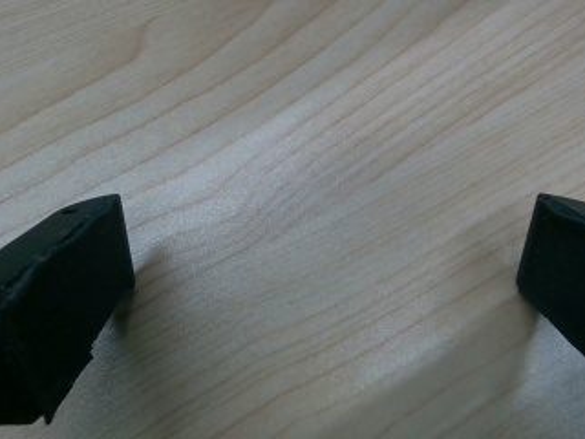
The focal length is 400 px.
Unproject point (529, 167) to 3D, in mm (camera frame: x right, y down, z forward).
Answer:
(65, -14, 107)

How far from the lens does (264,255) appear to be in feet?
0.321

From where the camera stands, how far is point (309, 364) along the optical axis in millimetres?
88

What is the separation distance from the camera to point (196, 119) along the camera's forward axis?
0.371 ft

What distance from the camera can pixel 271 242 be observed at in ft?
0.325

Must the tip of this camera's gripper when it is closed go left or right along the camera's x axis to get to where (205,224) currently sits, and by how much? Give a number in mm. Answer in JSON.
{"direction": "left", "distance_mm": 33}

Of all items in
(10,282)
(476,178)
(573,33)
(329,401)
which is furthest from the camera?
(573,33)

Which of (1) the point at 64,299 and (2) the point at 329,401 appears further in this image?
(2) the point at 329,401

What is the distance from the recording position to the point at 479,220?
10.1cm

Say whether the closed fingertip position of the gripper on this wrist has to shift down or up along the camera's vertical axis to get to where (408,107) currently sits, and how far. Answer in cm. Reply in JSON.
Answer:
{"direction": "up", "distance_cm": 3.5}

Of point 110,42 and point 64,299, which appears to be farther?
point 110,42

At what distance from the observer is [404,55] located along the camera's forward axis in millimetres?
122

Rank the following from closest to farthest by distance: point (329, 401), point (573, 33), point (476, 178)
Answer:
point (329, 401) → point (476, 178) → point (573, 33)

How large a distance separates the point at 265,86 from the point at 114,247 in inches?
2.56

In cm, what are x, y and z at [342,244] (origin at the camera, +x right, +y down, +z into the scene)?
(1.3, 0.6, 9.9)

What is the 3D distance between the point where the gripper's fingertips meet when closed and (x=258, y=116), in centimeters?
3.8

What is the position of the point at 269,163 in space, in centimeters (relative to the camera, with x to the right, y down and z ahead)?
(-0.6, -1.5, 10.8)

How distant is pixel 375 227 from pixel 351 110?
36 millimetres

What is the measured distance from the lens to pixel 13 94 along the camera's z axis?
11.7cm

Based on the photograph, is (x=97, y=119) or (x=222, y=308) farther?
(x=97, y=119)

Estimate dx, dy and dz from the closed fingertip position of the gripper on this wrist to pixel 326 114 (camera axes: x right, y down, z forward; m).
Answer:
(-0.002, -0.032, 0.002)

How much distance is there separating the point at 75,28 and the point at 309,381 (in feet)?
0.417

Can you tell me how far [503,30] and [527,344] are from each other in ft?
0.322

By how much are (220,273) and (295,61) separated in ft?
0.225

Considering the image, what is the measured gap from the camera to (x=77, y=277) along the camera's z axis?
68 mm

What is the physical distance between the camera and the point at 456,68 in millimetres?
120

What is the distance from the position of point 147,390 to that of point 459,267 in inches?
3.05
